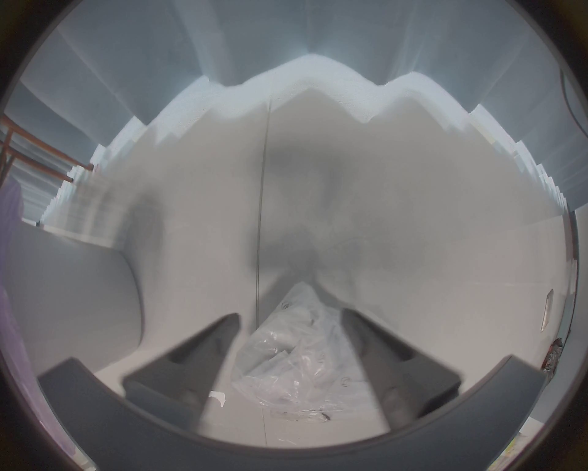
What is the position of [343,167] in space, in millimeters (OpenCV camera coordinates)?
(56, -76, 165)

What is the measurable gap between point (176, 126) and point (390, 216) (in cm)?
37.1

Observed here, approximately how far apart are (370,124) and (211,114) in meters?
0.25

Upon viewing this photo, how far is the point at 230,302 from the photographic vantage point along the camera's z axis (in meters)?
0.16

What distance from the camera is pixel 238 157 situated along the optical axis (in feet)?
0.61

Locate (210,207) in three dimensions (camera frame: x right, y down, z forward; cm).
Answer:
(-10.2, -3.4, 17.9)

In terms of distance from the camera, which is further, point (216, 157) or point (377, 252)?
point (216, 157)

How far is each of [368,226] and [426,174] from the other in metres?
0.11

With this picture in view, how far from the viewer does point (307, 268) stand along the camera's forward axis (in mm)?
153

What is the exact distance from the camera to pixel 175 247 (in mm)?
177

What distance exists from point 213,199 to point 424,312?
0.27 meters

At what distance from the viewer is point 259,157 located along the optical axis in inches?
7.21

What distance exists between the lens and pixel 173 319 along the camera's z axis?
0.534 ft

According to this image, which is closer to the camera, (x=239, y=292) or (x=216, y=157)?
(x=239, y=292)

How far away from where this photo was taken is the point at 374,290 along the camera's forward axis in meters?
0.14

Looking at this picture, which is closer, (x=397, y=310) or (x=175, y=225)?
(x=397, y=310)

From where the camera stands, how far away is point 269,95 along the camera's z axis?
0.660 feet

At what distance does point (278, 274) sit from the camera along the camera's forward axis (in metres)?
0.16

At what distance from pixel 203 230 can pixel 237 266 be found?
62 mm

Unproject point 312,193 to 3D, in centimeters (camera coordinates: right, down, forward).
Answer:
(2.0, -4.5, 16.5)

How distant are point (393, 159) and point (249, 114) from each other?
21.0 cm
